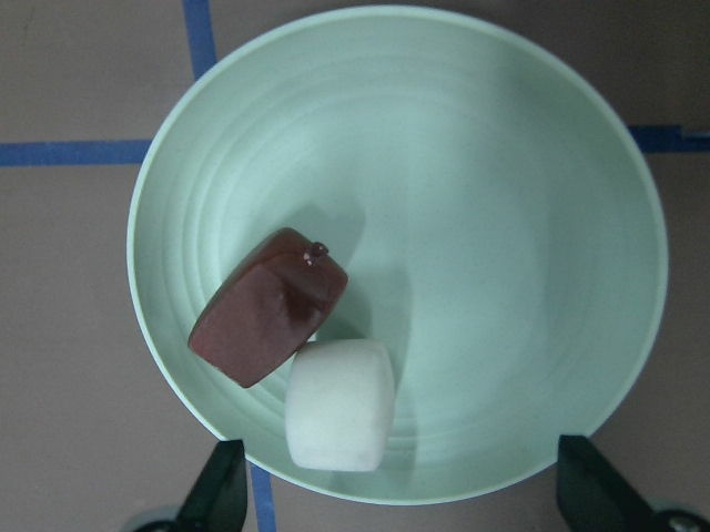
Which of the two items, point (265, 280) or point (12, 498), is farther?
point (12, 498)

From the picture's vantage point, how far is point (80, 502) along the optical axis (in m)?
0.282

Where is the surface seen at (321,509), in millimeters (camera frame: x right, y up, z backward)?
(-19, -125, -267)

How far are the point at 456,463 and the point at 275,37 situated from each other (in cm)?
18.6

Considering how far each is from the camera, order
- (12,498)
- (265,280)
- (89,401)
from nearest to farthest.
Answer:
1. (265,280)
2. (89,401)
3. (12,498)

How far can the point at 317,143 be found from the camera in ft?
0.649

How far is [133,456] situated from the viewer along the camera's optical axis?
0.267 meters

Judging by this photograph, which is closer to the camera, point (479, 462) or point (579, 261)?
point (579, 261)

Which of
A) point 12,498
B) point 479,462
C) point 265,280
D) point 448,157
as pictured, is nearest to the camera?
point 265,280

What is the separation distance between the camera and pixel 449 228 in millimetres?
205

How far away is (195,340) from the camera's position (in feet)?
0.610

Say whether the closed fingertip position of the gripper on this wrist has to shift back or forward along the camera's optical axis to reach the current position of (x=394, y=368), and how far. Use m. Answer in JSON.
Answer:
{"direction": "forward", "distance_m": 0.068}

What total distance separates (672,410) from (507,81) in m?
0.163

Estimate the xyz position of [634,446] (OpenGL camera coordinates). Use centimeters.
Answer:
(12.6, -8.2, -23.5)

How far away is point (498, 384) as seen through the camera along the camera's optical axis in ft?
0.733

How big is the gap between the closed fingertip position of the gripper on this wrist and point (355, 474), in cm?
8.0

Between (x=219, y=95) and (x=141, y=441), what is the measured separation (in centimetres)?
18.2

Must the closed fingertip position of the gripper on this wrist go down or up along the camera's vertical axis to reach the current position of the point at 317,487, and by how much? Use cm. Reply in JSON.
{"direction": "down", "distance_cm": 3.9}

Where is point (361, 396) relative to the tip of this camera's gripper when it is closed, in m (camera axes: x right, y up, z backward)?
(-0.011, 0.014, -0.015)

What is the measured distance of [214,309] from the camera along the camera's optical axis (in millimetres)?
180

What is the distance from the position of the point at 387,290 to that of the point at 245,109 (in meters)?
0.091

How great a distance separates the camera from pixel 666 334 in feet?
0.705

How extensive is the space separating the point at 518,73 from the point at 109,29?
0.502 feet

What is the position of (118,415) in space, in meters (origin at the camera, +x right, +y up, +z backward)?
(-0.121, -0.074, -0.259)

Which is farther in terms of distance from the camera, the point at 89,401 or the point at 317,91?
the point at 89,401

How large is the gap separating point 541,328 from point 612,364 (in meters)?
0.029

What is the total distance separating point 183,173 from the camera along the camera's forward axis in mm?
193
